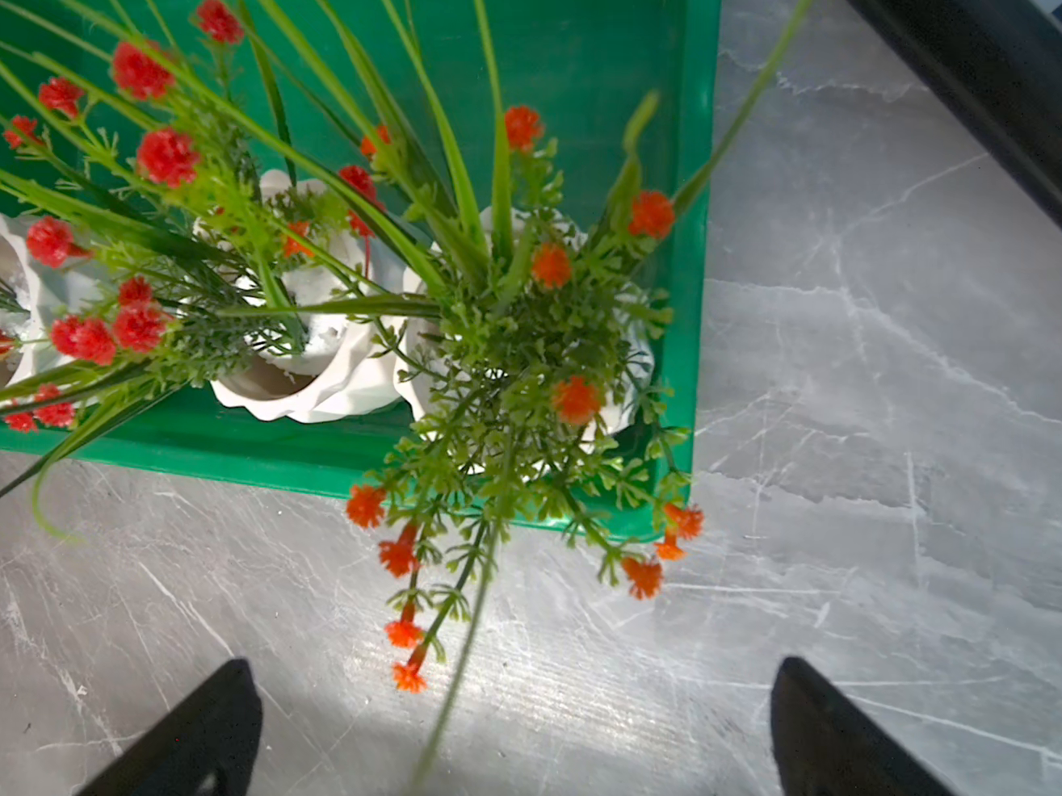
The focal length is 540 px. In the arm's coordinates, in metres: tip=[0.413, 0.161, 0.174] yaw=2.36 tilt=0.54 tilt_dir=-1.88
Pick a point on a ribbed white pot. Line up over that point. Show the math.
Ribbed white pot: at (333, 382)
Where the gripper would land: (608, 503)
Offset right in the image ≈ -0.087 m
Offset up in the image ≈ 0.051 m
Image right, in the arm's axes = (cos(yaw), sin(yaw)) = (cos(2.36), sin(2.36)) = (-0.710, 0.704)
Image up, in the arm's axes = (-sin(yaw), cos(yaw)) = (-0.704, -0.710)
Move = offset right × image right + offset up × image up = -0.087 × (-0.710, 0.704) + 0.051 × (-0.704, -0.710) = (0.026, -0.097) m
Target = tip + move = (0.413, 0.161) + (0.026, -0.097) = (0.439, 0.064) m
Length of the move = √(0.026² + (-0.097)²) = 0.100 m
Lined up before the move (within 0.02 m)? 0.100 ≥ 0.02, so no
